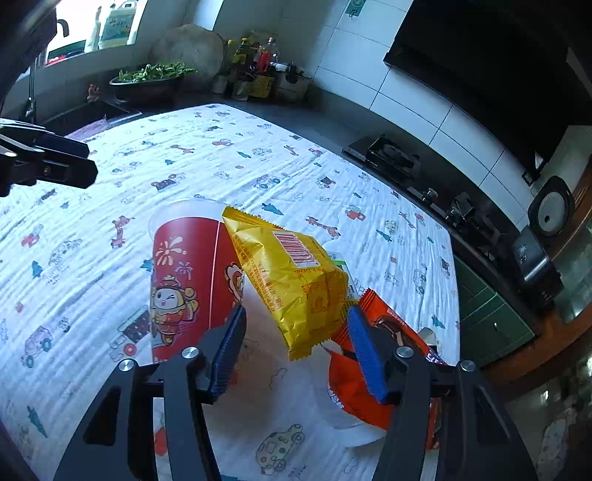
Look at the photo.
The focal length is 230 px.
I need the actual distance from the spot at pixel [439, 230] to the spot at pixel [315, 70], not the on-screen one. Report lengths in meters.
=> approx. 0.97 m
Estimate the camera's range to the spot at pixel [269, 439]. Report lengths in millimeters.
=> approx. 129 mm
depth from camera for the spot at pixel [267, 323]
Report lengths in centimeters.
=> approx. 20 cm
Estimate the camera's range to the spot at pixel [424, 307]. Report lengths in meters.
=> approx. 0.28 m
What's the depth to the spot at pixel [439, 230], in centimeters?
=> approx. 48 cm
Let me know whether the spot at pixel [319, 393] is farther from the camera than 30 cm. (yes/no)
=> no
